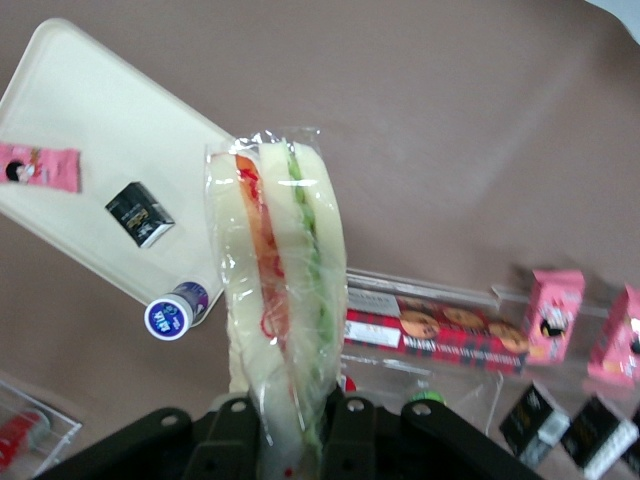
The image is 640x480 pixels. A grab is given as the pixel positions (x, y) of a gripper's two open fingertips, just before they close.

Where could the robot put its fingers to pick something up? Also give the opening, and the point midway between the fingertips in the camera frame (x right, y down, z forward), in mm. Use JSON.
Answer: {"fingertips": [[122, 235], [166, 190]], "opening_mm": 90, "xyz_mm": [-244, -37, 520]}

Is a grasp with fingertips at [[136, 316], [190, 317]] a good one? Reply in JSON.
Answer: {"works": false, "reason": "finger_hits_object"}

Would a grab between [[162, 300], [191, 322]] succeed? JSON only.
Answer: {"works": false, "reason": "too_narrow"}

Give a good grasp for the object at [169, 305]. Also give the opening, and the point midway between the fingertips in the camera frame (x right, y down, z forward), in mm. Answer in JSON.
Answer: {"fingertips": [[157, 289], [196, 331]], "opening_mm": 75, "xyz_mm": [-189, 90, 494]}

